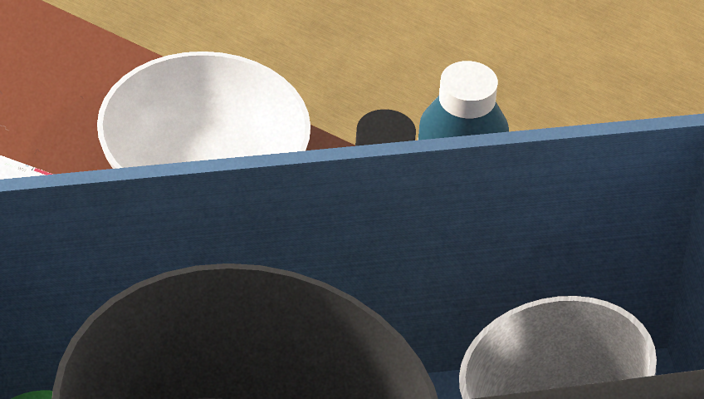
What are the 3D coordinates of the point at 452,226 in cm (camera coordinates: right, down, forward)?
(5.0, 1.3, 154.5)

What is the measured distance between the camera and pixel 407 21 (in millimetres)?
2773

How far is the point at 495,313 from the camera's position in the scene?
5.249 feet

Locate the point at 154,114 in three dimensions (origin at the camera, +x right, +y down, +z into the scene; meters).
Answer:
(-0.111, -0.048, 1.737)

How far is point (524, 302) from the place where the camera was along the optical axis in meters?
1.60

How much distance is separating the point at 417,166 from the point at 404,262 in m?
0.07

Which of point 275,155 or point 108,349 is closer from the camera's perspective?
point 108,349

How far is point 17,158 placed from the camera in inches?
67.83

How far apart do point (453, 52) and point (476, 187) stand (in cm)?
122.7

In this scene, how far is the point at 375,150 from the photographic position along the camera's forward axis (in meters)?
1.50

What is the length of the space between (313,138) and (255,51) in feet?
3.27

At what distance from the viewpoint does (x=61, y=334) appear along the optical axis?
5.089 ft

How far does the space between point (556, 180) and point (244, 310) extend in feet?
0.69

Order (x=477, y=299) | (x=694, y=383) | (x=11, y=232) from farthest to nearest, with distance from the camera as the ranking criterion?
(x=477, y=299) > (x=11, y=232) > (x=694, y=383)

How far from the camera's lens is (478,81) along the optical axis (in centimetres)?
162.1

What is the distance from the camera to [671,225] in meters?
1.57

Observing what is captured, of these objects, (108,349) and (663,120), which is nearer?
(108,349)
